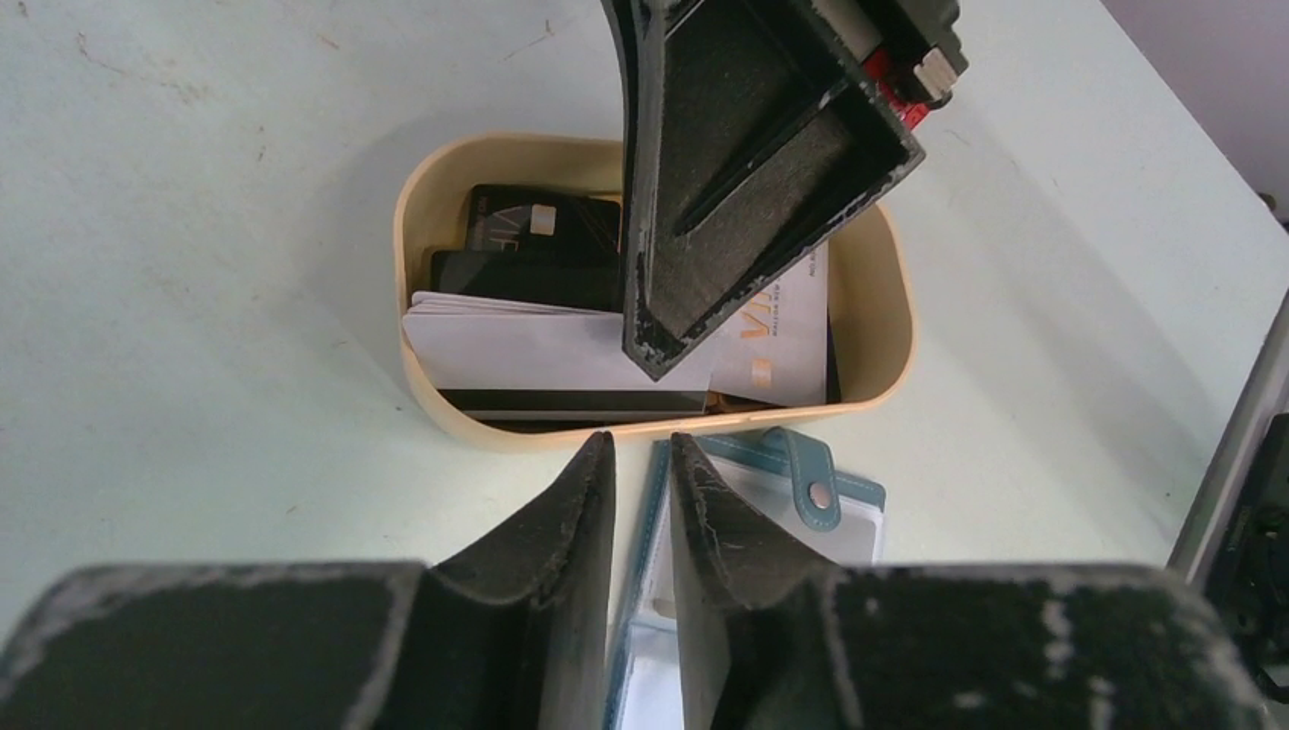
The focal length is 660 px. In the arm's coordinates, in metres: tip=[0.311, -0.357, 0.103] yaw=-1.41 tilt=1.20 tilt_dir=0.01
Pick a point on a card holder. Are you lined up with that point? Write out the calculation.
Card holder: pixel (826, 505)
Spot straight below the gripper: (553, 488)
Offset right in the picture ≈ 0.096 m
Offset up in the picture ≈ -0.005 m
Picture right, in the arm's axes = (cos(yaw), sin(yaw)) = (cos(-1.41), sin(-1.41)) = (0.160, -0.987)
Picture up, in the arm's axes = (-sin(yaw), cos(yaw)) = (0.987, 0.160)
Move = offset right × picture right + offset up × picture up = 0.096 × (0.160, -0.987) + (-0.005) × (0.987, 0.160) = (0.010, -0.096) m
Target = tip + move = (0.311, -0.357) + (0.010, -0.096) = (0.321, -0.453) m
Distance to move = √(0.010² + (-0.096)²) = 0.097 m
Lined up (within 0.02 m)? 0.097 ≥ 0.02, so no
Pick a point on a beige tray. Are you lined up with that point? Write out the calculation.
Beige tray: pixel (561, 163)
Spot straight below the gripper: (553, 488)
Offset right in the picture ≈ -0.009 m
Offset up in the picture ≈ 0.109 m
Picture right, in the arm's axes = (cos(yaw), sin(yaw)) = (cos(-1.41), sin(-1.41)) = (0.160, -0.987)
Picture up, in the arm's axes = (-sin(yaw), cos(yaw)) = (0.987, 0.160)
Move = offset right × picture right + offset up × picture up = -0.009 × (0.160, -0.987) + 0.109 × (0.987, 0.160) = (0.106, 0.026) m
Target = tip + move = (0.311, -0.357) + (0.106, 0.026) = (0.417, -0.331) m
Distance to move = √(0.106² + 0.026²) = 0.109 m
Lined up (within 0.02 m)? 0.109 ≥ 0.02, so no
